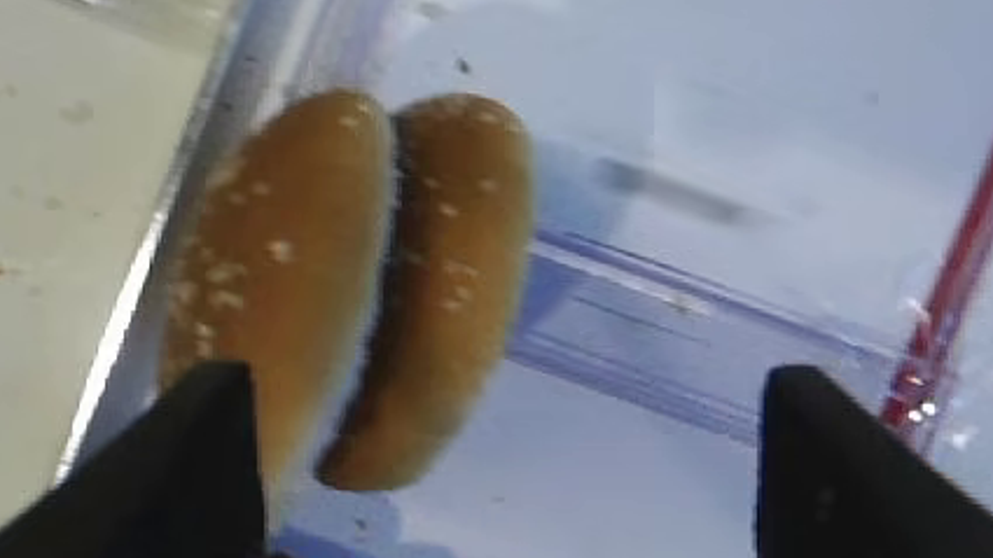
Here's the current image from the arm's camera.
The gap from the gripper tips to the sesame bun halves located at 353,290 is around 0.08 m.
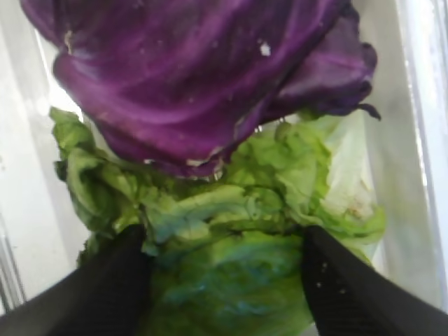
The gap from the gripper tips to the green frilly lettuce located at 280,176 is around 0.03 m.
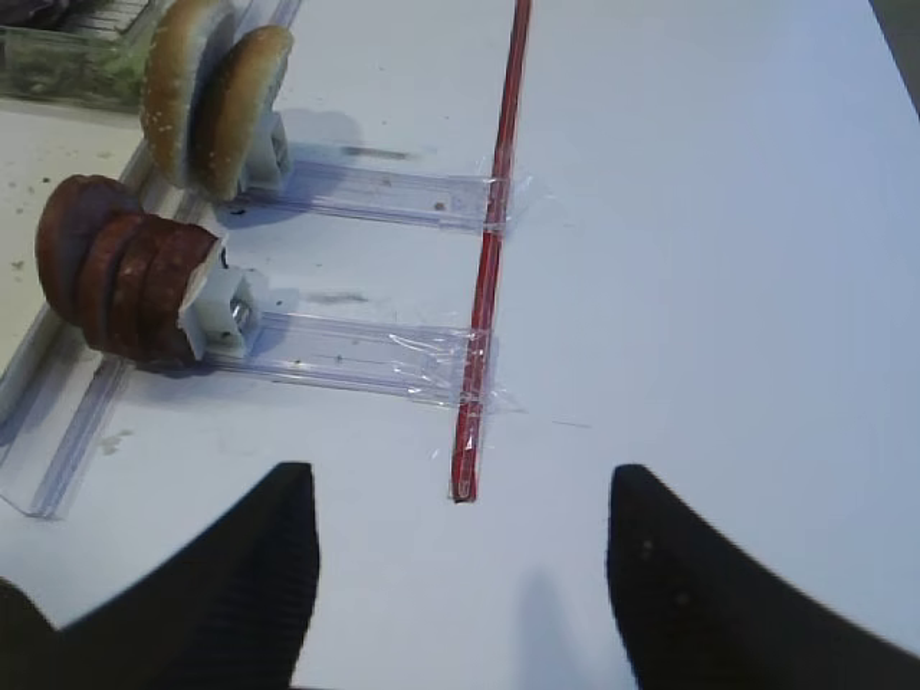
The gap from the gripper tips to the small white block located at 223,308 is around 0.21 m.
